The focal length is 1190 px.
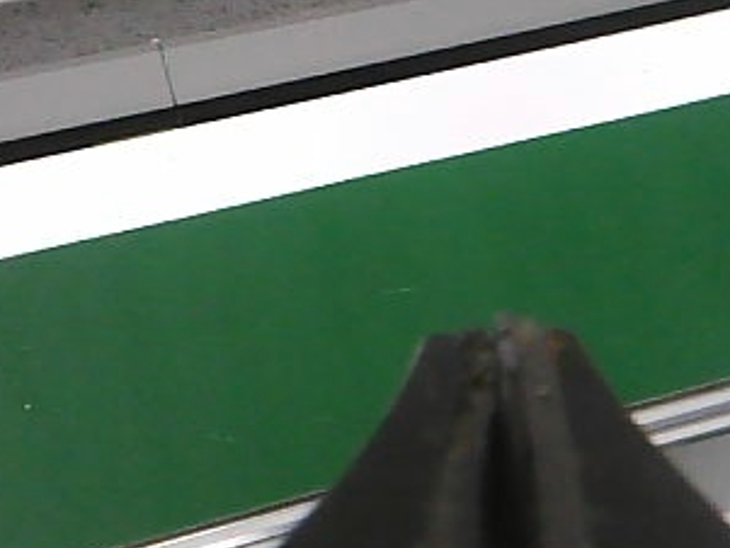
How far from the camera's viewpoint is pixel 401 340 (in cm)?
42.7

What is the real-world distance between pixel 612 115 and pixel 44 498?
350mm

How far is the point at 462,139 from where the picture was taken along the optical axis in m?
0.615

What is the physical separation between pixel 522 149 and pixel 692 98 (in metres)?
0.167

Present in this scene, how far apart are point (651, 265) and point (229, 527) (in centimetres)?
17.4

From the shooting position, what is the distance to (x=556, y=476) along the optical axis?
3.51 inches

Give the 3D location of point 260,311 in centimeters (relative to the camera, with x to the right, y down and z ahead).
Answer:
(-3.8, 1.3, 44.7)

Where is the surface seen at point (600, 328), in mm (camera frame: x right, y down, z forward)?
(82, 19, 415)

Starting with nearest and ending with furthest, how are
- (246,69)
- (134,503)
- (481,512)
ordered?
1. (481,512)
2. (134,503)
3. (246,69)

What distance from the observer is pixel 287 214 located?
1.593ft

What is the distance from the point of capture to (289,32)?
0.636 m

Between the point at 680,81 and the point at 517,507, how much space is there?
0.563 meters

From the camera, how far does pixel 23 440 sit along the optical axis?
418mm

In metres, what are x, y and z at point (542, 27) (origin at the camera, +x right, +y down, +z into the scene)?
(0.101, -0.141, 0.667)

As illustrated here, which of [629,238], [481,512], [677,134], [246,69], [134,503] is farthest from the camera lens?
[246,69]

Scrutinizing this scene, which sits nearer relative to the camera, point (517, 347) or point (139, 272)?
point (517, 347)

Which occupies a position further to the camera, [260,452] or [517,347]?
[260,452]

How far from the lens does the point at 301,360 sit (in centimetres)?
42.7

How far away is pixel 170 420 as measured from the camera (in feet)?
1.361

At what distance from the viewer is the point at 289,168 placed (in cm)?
61.5

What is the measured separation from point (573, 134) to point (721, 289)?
11.0cm

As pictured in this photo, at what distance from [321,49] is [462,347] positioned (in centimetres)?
55.3

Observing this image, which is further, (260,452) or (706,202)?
(706,202)
